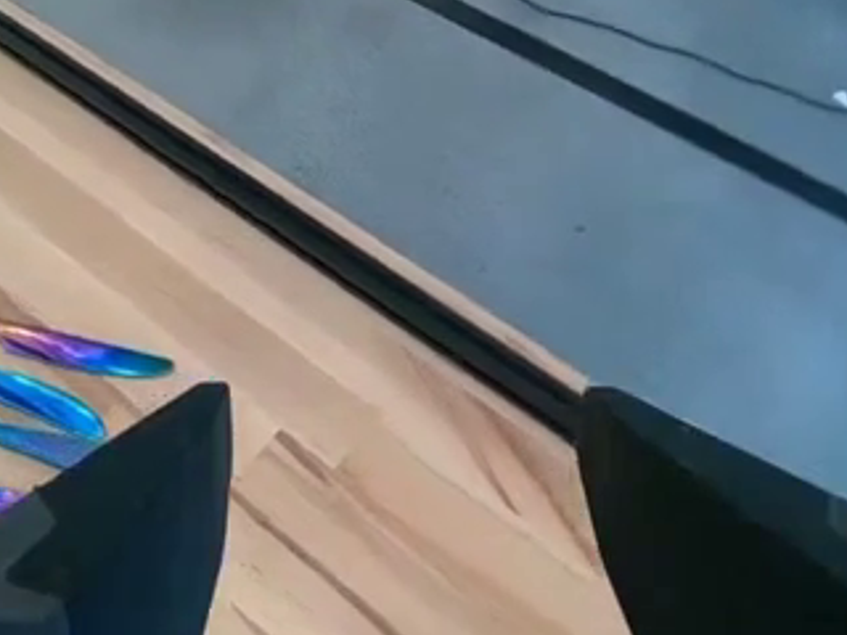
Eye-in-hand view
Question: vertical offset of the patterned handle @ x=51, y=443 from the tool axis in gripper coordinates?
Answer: Down 8.0 inches.

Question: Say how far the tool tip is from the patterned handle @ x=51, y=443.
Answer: Approx. 16.5 inches.

